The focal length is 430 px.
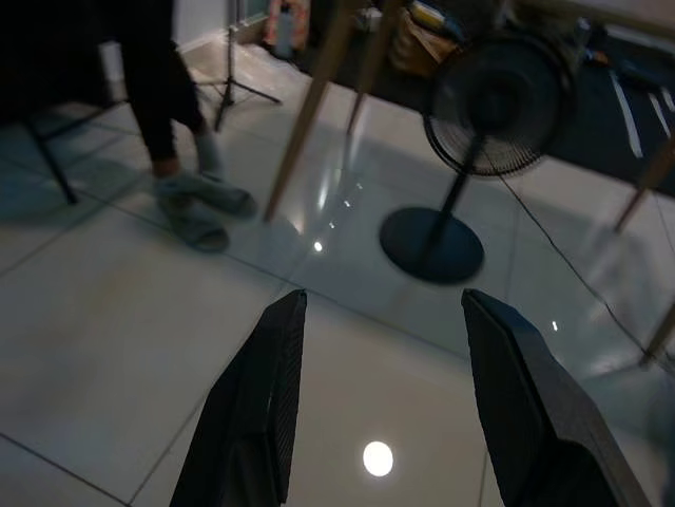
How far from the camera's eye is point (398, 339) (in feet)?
3.199

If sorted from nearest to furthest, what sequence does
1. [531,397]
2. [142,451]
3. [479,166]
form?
[531,397], [142,451], [479,166]

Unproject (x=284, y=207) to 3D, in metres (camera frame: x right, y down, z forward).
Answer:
(-0.152, -0.121, 1.231)

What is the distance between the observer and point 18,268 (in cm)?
94.6

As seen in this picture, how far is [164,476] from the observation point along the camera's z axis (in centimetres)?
72.2

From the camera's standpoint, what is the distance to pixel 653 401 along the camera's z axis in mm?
983

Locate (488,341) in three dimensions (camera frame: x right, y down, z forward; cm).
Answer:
(3.1, 1.9, 8.9)

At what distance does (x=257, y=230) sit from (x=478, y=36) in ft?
2.265

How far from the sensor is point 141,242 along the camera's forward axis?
1054 millimetres

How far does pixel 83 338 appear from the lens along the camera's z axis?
86.1 centimetres

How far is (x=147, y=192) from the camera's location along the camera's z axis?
1188 millimetres

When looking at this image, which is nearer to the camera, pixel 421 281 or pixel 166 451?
pixel 166 451

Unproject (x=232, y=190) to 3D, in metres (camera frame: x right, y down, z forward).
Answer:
(-0.286, -0.162, 1.174)

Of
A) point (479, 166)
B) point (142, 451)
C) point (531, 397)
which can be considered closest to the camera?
point (531, 397)

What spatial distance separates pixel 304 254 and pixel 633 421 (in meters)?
0.835

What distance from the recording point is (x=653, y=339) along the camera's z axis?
3.385 feet

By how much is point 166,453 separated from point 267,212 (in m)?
0.623

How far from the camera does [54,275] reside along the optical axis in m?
0.947

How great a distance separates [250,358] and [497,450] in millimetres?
52

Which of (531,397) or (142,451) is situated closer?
(531,397)

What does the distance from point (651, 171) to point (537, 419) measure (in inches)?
59.11

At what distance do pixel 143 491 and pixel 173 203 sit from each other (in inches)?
26.33

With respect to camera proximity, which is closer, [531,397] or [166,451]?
[531,397]
